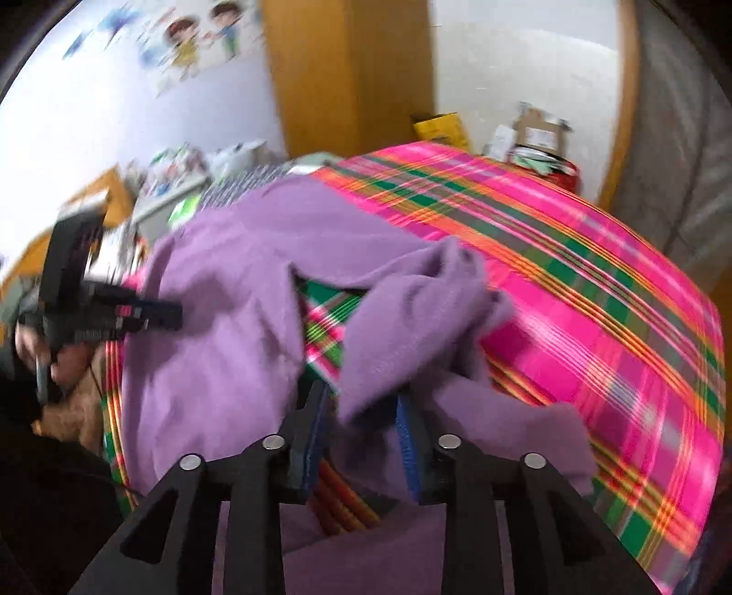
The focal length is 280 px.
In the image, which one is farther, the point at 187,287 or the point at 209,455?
the point at 187,287

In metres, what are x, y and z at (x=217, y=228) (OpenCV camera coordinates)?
(-0.217, -0.126, 0.361)

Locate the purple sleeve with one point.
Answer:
(411, 329)

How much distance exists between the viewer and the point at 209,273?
11.86 inches

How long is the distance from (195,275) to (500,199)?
1.477 feet

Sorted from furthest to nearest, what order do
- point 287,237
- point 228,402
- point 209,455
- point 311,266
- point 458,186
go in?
point 458,186 > point 287,237 > point 311,266 > point 228,402 > point 209,455

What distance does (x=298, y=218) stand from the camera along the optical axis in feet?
1.097

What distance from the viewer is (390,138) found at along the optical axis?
1213 mm

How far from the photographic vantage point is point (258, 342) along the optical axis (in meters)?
0.230

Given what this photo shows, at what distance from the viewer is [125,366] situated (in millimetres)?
199

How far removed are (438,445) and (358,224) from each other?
0.871ft

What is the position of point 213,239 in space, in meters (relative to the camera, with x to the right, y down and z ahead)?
(-0.215, -0.106, 0.349)

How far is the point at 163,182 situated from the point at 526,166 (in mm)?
1705

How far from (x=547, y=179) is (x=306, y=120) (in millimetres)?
1163

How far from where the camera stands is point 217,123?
1.262 meters

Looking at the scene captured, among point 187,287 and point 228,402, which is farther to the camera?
point 187,287

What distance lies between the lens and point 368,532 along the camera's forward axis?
0.126 meters

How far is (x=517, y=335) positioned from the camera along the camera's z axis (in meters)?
0.221
